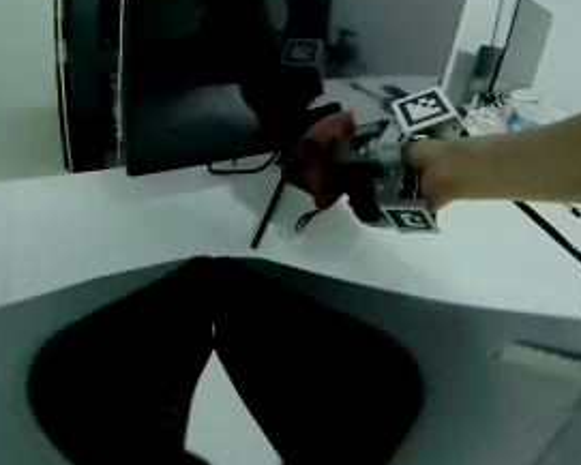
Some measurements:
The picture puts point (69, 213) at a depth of 0.376 meters.
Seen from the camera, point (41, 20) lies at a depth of 0.378 meters.
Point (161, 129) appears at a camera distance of 0.306 meters.
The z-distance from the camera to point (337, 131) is 0.439 meters.
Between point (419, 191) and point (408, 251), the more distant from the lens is point (408, 251).
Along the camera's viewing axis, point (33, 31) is 0.381 meters out.
